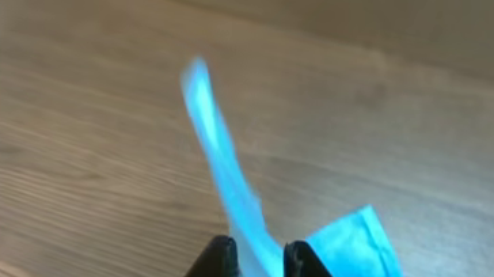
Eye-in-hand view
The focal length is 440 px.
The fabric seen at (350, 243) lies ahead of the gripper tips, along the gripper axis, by 29cm.
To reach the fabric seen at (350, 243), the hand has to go right.
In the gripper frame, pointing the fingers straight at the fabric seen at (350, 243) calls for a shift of 9cm right and 27cm down.
